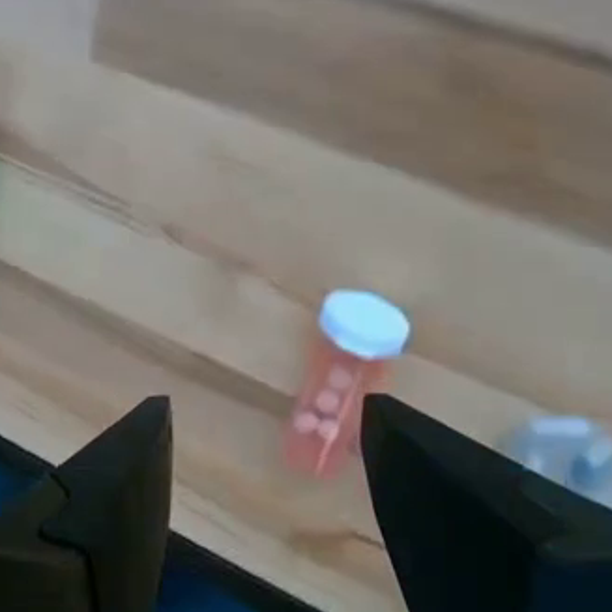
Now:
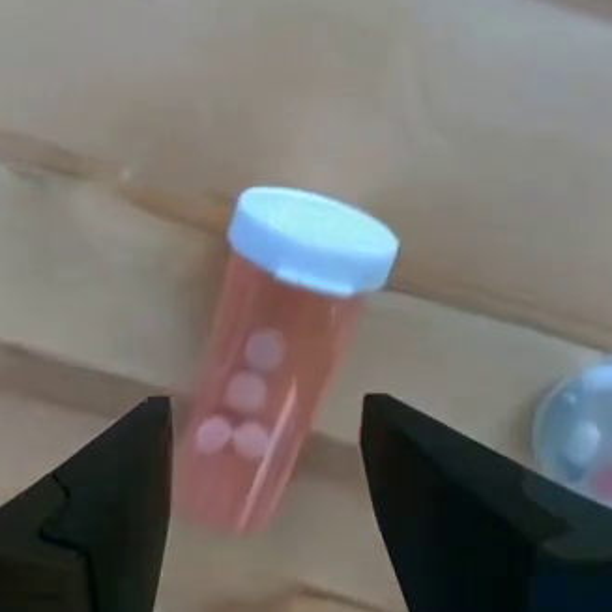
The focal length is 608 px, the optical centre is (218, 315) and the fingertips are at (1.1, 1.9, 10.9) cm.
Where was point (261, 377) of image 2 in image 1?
[336, 393]
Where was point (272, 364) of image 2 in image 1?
[342, 387]
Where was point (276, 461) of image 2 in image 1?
[339, 443]
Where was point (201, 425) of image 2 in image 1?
[299, 416]
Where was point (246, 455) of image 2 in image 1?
[323, 436]
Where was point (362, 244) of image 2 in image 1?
[381, 332]
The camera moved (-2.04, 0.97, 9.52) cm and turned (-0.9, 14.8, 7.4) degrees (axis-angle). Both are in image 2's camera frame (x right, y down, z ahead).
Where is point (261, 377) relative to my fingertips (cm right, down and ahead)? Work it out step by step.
Same point in image 1: (336, 393)
Lens distortion: small
Without the rotation = (336, 393) rotated by (0.9, -14.8, -7.4) degrees = (186, 376)
Shift in x = 186 - 261 = -75 px
Pixels from centre = 186 - 218 = -32 px
Depth = (focal length × move right - pixels from centre × move ahead) / shift = (608 × (-2.04) - (-32) × 9.52) / (-75) = (-1240.32 - (-304.64)) / (-75) = -935.68 / (-75) = 12.5 cm
Right of the camera = (x - centre x) × depth / focal length = (261 - 218) × 12.5 / 608 = 0.9 cm
Down from the camera = (y - centre y) × depth / focal length = (377 - 315) × 12.5 / 608 = 1.3 cm
Offset = (right, down, depth) - fingertips = (0.9, 1.3, 12.5) - (1.1, 1.9, 10.9) = (-0.2, -0.6, 1.6) cm
Between the fingers? no
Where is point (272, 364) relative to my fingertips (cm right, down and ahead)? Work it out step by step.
Same point in image 1: (342, 387)
Lens distortion: small
Without the rotation = (342, 387) rotated by (0.9, -14.8, -7.4) degrees = (191, 370)
Shift in x = 191 - 272 = -81 px
Pixels from centre = 191 - 218 = -27 px
Depth = (focal length × move right - pixels from centre × move ahead) / shift = (608 × (-2.04) - (-27) × 9.52) / (-81) = (-1240.32 - (-257.04)) / (-81) = -983.28 / (-81) = 12.1 cm
Right of the camera = (x - centre x) × depth / focal length = (272 - 218) × 12.1 / 608 = 1.1 cm
Down from the camera = (y - centre y) × depth / focal length = (364 - 315) × 12.1 / 608 = 1.0 cm
Offset = (right, down, depth) - fingertips = (1.1, 1.0, 12.1) - (1.1, 1.9, 10.9) = (0.0, -0.9, 1.2) cm
Between the fingers? maybe
